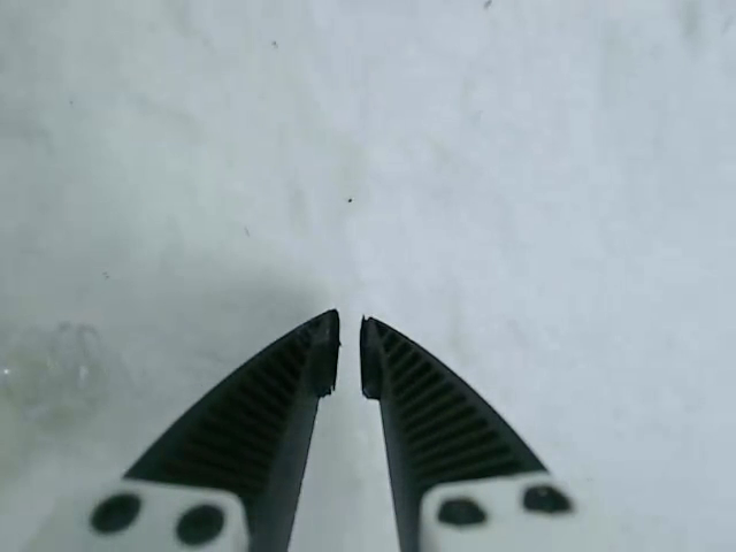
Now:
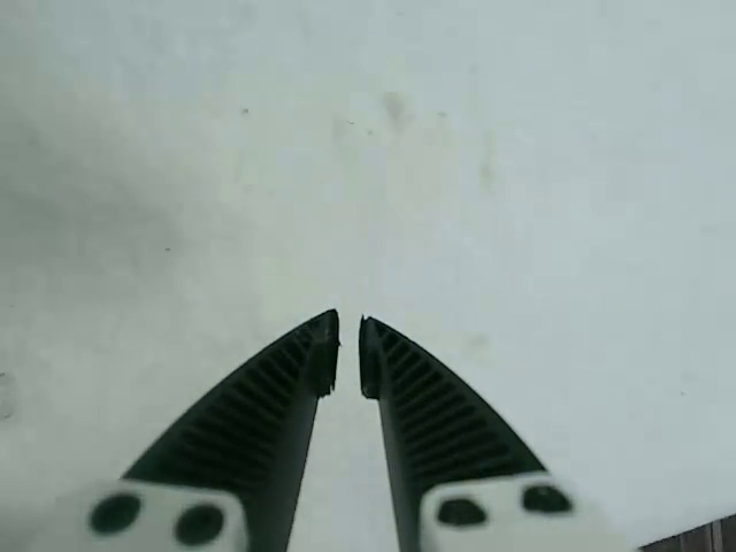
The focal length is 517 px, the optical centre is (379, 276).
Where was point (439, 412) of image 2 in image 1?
on the gripper
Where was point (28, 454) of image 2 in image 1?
[35, 477]
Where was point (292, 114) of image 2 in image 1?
[441, 17]
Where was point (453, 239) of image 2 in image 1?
[642, 197]
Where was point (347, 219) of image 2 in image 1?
[504, 161]
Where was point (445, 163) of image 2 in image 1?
[634, 95]
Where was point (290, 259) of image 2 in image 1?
[426, 211]
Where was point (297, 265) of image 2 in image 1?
[434, 219]
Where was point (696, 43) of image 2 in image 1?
out of view
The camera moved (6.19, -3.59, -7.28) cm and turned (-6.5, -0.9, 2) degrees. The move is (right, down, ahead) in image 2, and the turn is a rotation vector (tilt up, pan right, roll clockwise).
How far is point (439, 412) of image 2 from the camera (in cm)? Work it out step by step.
Same point in image 1: it moves with the camera, so can't triangulate
Estimated depth ≈ 10.1 cm
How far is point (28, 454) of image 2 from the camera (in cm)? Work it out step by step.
Same point in image 1: (35, 477)
Lens distortion: small
Without the rotation = (35, 477) rotated by (6.5, 0.9, -2) degrees = (65, 421)
Disparity in x = 65 − 28 = 37 px
Pixels from centre = 65 − 379 = -314 px
Depth = (focal length × move right − pixels from centre × move ahead) ÷ disparity = (517 × 6.19 − (-314) × (-7.28)) ÷ 37 = (3200.23 − 2285.92) ÷ 37 = 914.31 ÷ 37 = 24.7 cm
